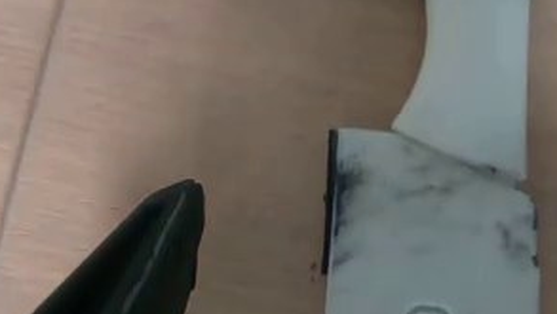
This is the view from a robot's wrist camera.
The camera sees the spot at pixel (377, 88) at a depth of 15.9cm.
Judging by eye, the spot at pixel (124, 101) is 16.6cm from the camera.
The real-world distance between the spot at pixel (124, 101) and the spot at pixel (288, 176) is approximately 4.5cm.
The spot at pixel (310, 238) sits 15.2cm from the camera.
In this image, the depth of the spot at pixel (535, 120) is roughly 15.3cm.
Along the camera's viewing axis, the spot at pixel (57, 170) is 16.4cm out.
Relative to the camera, the spot at pixel (288, 176) sits at a depth of 15.7cm.
